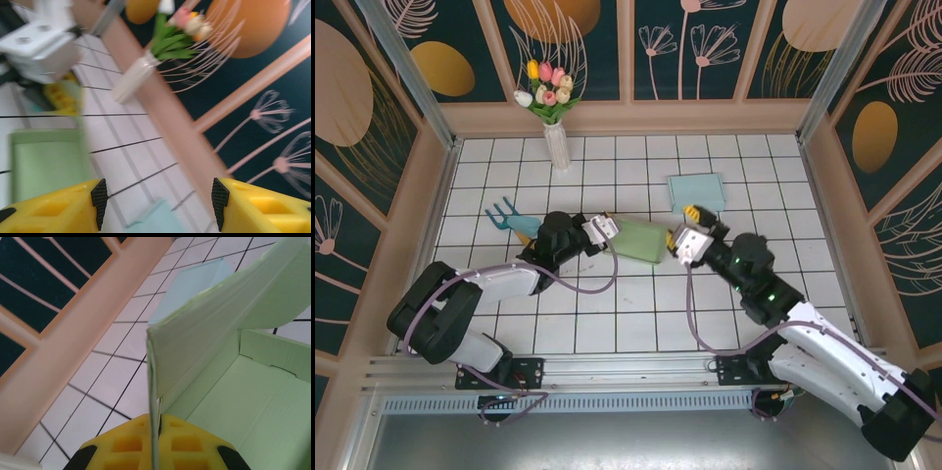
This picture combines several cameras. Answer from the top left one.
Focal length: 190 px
Operator: How far is the surface at x=60, y=63 from me, looking through this camera? (in metres) Reply in plain English.
Robot: I'd estimate 0.153 metres.
Operator: How far is the green box at x=43, y=160 from me, looking through this camera? (in metres) Reply in plain English.
Robot: I'd estimate 0.329 metres.
Operator: How far is the surface at x=168, y=137 from me, looking through this camera? (in metres) Reply in plain English.
Robot: I'd estimate 0.679 metres.
Operator: How far is the surface at x=150, y=98 from me, looking through this camera? (in metres) Reply in plain English.
Robot: I'd estimate 0.727 metres.
Operator: How far is the surface at x=74, y=131 from me, looking through this camera? (in metres) Reply in plain English.
Robot: I'd estimate 0.393 metres.
Operator: How far is the surface at x=23, y=210 from me, looking through this camera? (in metres) Reply in plain English.
Robot: I'd estimate 0.063 metres.
